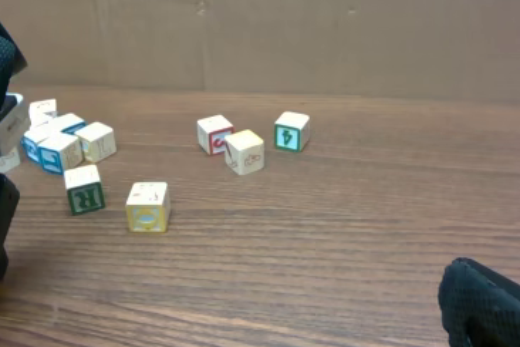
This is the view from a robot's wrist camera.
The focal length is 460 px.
Could you tell me whether the cream cube at 149,199 would fit into a gap 21 mm wide? Reply YES or NO.
NO

Camera-to-red-and-white cube at 213,127 range? In millimeters, please.
482 mm

